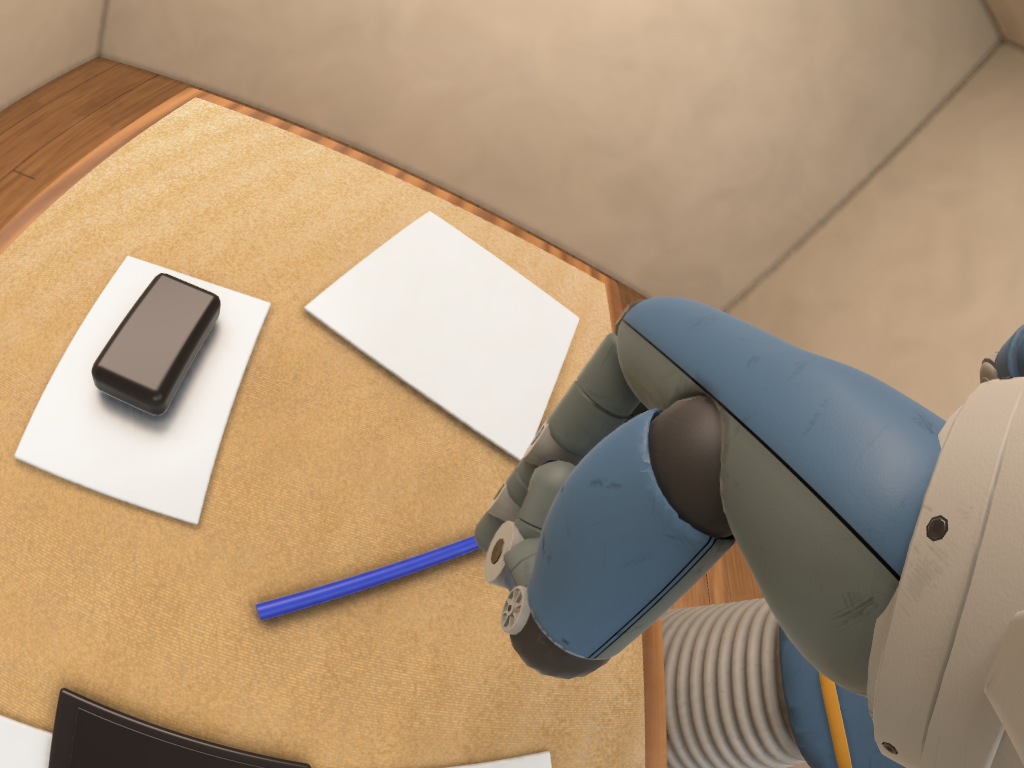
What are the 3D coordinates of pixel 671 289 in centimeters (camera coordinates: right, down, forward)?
(88.7, -52.6, 255.2)

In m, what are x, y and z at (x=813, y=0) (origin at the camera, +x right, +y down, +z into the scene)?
(1.254, -1.595, 1.272)

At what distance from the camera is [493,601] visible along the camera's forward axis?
1.208ft

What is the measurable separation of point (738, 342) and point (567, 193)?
2232 millimetres

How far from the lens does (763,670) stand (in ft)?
1.94

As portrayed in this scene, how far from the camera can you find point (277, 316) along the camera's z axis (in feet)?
1.34

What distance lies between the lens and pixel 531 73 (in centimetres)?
171.5

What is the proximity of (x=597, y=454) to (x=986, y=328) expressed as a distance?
2.05 metres

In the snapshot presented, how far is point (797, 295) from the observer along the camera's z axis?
2.15 meters

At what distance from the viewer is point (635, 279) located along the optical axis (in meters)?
2.52

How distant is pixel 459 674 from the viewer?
31.7 cm

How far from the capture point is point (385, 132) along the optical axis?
6.344 feet

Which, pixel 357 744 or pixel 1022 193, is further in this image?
pixel 1022 193

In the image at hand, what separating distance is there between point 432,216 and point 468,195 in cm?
170.3

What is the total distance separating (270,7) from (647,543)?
2.35 m

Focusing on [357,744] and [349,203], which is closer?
[357,744]

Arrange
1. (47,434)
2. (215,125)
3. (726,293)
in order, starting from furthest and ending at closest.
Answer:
1. (726,293)
2. (215,125)
3. (47,434)

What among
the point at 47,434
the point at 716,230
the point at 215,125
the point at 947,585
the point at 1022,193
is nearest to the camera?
the point at 947,585

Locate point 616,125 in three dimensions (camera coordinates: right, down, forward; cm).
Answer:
(45.7, -113.1, 187.2)

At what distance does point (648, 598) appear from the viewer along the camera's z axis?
0.12 m

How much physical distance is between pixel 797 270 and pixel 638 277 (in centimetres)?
88.0

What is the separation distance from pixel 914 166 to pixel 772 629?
2.31 meters

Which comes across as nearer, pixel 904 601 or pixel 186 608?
pixel 904 601
